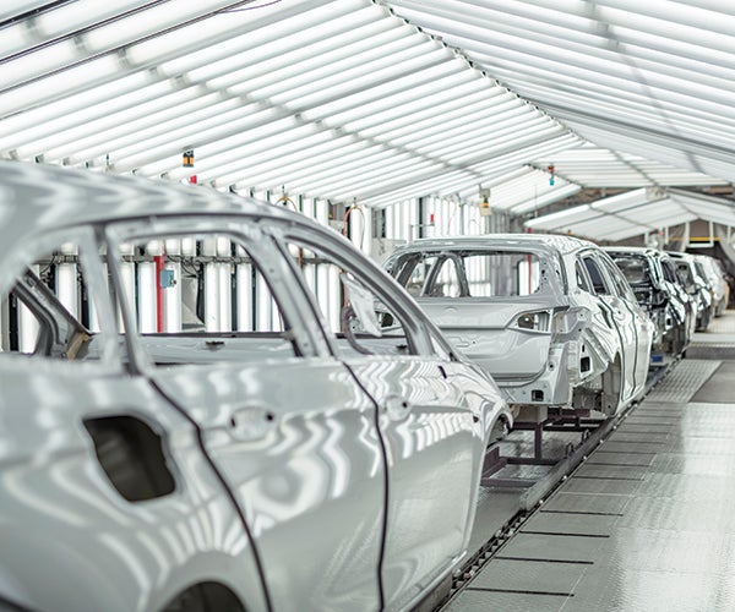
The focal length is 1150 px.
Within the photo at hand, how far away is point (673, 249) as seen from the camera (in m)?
56.7

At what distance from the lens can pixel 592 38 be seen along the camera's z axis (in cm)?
1177

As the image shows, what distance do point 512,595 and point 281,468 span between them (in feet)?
9.88

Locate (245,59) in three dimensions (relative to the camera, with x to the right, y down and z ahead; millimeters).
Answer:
(-1398, -2830, 13234)

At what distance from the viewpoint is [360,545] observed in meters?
3.26

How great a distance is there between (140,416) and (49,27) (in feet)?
28.0

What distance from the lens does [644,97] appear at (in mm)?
14633

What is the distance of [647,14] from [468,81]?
7.94 metres

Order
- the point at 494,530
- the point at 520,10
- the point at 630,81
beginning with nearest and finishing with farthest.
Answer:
the point at 494,530 < the point at 520,10 < the point at 630,81

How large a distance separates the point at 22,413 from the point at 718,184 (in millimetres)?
38148

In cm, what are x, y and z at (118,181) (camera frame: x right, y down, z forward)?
(-61, -31, 285)

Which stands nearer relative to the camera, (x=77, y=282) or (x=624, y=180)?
(x=77, y=282)

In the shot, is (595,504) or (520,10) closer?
(595,504)

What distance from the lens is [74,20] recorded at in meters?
10.1

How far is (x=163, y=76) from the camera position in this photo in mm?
12852

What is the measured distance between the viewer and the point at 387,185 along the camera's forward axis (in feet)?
78.4

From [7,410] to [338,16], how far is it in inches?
444

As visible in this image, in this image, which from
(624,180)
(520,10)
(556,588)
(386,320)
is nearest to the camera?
(556,588)

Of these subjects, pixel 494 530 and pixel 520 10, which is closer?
pixel 494 530

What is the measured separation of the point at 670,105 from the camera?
48.7ft

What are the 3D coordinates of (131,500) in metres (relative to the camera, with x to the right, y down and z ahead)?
(-0.49, 0.40, 2.40)

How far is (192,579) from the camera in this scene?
2.37 meters

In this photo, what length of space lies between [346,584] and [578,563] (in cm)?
312
